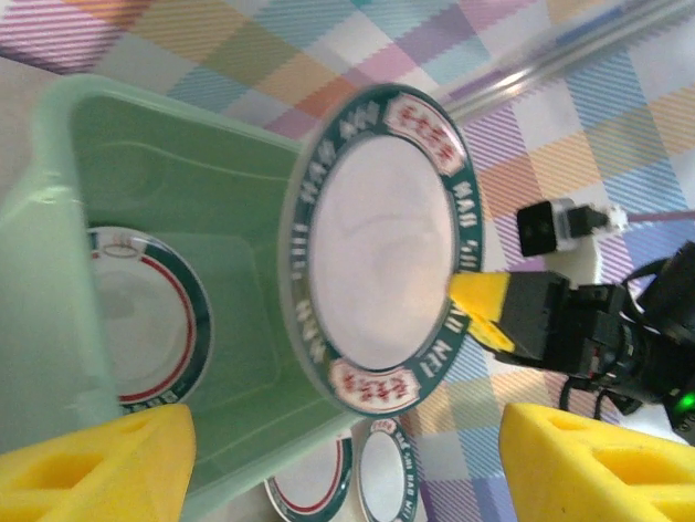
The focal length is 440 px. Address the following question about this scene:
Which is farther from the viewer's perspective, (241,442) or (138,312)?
(138,312)

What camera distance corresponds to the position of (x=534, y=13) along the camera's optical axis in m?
0.584

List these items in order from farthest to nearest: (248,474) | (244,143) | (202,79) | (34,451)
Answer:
(202,79) → (244,143) → (248,474) → (34,451)

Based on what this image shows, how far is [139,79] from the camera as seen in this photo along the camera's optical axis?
49.4 centimetres

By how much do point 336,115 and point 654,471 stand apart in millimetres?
170

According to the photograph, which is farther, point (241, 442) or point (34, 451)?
point (241, 442)

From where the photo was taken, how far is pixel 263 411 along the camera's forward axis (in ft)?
1.329

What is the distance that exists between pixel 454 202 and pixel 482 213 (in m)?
0.024

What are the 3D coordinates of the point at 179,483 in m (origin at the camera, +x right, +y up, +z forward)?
(-0.034, -0.045, 0.086)

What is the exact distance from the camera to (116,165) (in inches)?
12.75

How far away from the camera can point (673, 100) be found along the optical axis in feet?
2.083

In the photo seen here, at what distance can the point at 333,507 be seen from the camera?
56.2cm

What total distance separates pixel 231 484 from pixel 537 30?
2.260ft

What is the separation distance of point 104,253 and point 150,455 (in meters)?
0.379

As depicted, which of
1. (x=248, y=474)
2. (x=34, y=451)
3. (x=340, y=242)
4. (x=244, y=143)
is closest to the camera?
(x=34, y=451)

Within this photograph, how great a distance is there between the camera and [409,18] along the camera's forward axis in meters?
0.526

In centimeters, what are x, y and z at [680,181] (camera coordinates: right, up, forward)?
(48.5, 11.5, 63.2)

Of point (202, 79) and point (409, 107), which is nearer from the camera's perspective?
point (409, 107)

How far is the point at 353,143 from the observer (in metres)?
0.215

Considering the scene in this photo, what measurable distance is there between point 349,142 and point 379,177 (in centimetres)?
3.6

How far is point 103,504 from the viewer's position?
60 mm

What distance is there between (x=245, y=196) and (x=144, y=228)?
112mm

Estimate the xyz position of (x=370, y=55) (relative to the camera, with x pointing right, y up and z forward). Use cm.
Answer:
(3.1, 27.5, 58.2)
